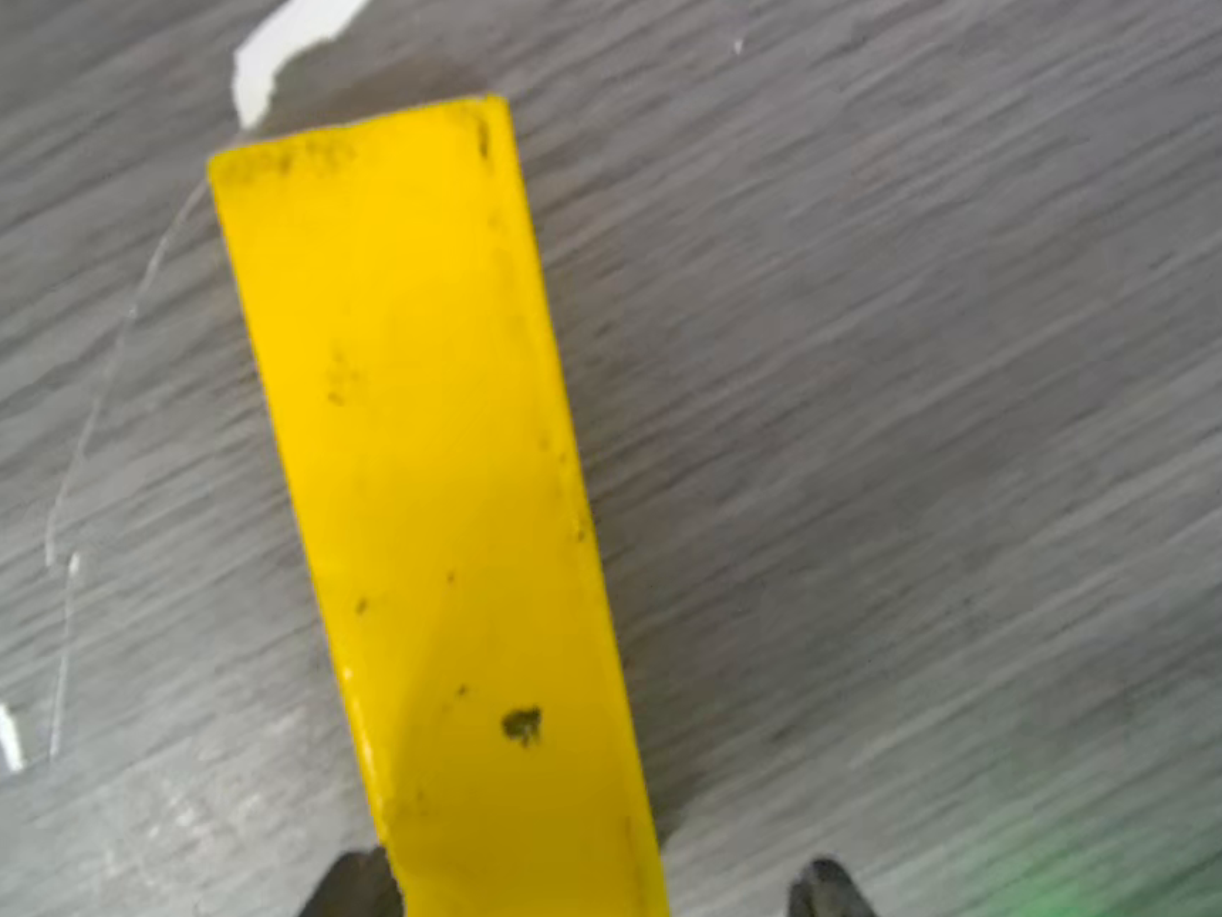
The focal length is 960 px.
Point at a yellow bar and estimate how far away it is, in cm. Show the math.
Position in the image: (380, 233)
Edges: (313, 583), (590, 518)
Apparent size = √((590 - 313)² + (583 - 518)²) = 285 px
True size ≈ 2.8 cm
Depth = focal length × true size / apparent size = 960 × 2.8 / 285 = 9.4 cm
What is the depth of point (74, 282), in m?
0.10
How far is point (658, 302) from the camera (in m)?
0.11
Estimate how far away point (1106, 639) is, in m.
0.12
